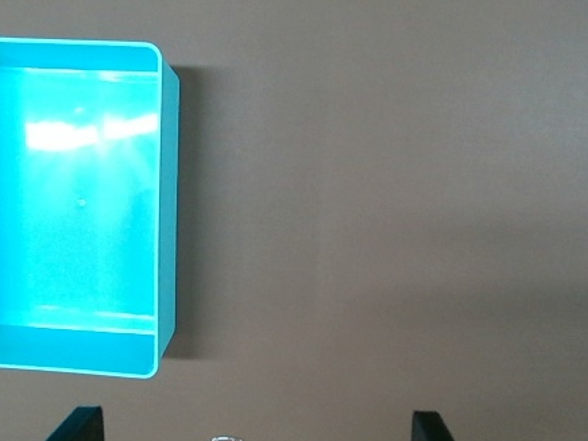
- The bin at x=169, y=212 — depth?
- 22.1 inches
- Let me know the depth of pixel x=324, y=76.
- 22.6 inches
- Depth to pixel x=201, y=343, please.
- 24.1 inches
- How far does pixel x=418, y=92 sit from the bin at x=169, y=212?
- 11.8 inches
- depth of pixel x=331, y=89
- 22.6 inches
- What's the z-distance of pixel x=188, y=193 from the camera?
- 23.3 inches
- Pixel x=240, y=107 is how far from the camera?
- 22.8 inches
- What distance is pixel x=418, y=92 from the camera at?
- 22.5 inches
